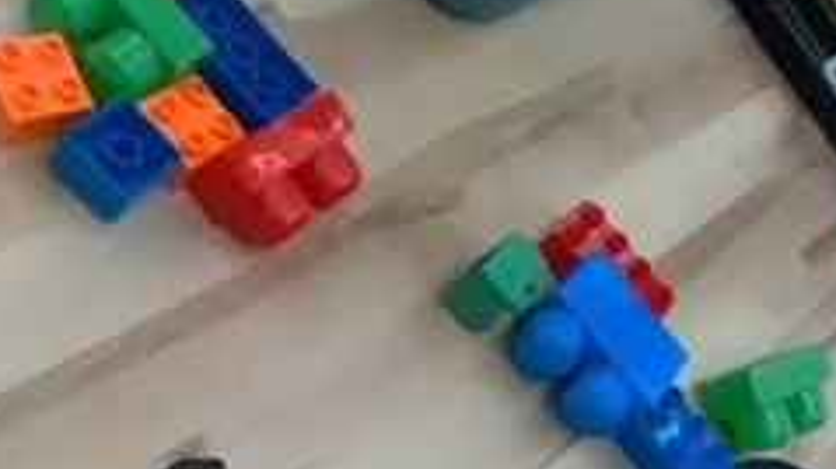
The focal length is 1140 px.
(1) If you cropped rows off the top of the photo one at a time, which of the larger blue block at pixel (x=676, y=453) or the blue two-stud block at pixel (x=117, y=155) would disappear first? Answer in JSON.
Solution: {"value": "the blue two-stud block"}
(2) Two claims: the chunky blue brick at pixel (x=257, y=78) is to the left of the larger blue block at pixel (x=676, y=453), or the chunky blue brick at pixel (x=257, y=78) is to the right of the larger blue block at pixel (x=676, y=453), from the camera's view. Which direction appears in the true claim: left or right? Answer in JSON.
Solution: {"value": "left"}
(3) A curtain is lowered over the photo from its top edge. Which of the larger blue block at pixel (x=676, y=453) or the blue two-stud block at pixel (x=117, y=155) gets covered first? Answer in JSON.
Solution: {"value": "the blue two-stud block"}
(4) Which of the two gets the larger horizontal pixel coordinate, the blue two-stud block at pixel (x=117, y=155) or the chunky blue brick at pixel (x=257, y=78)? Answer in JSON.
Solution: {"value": "the chunky blue brick"}
